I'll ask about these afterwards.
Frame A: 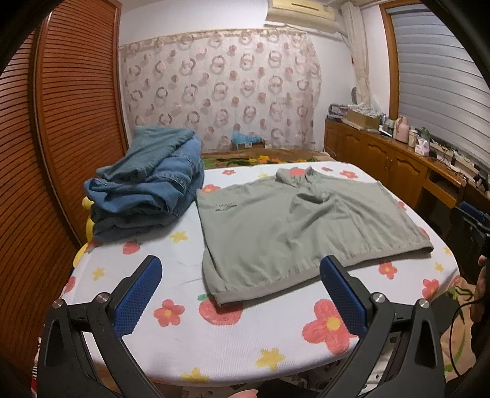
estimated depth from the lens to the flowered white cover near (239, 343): 143 mm
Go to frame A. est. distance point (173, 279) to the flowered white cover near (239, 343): 110 mm
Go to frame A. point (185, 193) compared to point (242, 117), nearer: point (185, 193)
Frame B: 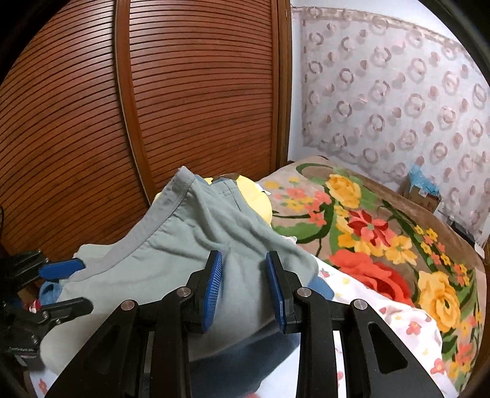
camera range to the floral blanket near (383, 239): 600 mm
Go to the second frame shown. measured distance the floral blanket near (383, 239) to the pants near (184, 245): 752 mm
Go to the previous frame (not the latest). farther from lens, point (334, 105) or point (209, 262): point (334, 105)
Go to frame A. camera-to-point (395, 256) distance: 207 mm
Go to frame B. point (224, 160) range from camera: 967 mm
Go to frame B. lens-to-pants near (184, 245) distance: 150 mm
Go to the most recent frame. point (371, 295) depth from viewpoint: 413 mm
